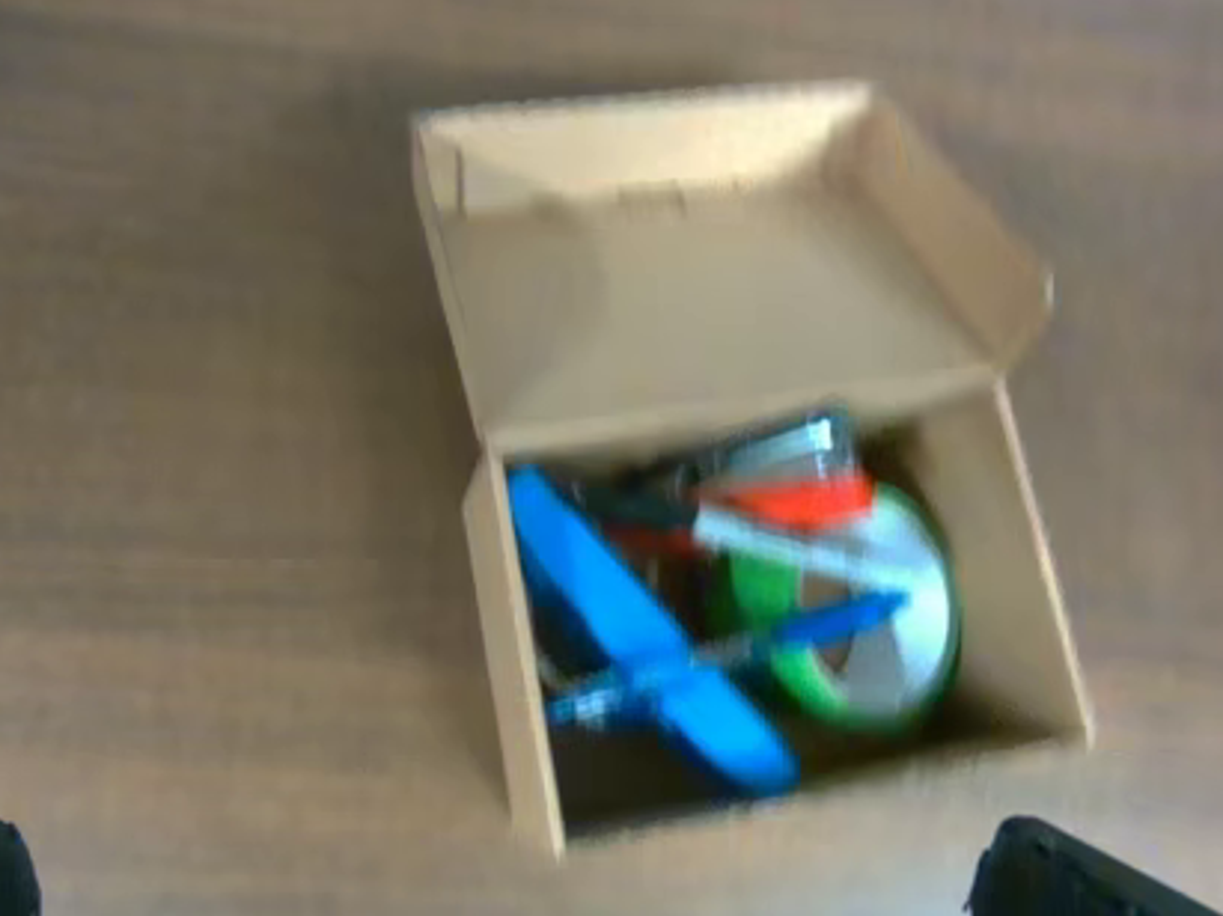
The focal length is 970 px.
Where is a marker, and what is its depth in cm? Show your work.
Pixel: (605, 697)
Edge pixels: (550, 714), (897, 609)
Size in the image = √((897 - 550)² + (714 - 609)²) = 363 px
Real size ≈ 13.3 cm
Distance from the camera = focal length × real size / size in the image = 970 × 13.3 / 363 = 35.5 cm
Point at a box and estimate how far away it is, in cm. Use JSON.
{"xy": [730, 260], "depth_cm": 38.5}
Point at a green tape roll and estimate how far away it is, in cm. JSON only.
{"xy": [876, 697], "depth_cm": 36.5}
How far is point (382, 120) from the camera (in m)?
0.447
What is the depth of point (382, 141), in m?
0.445
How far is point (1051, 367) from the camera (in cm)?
46.8
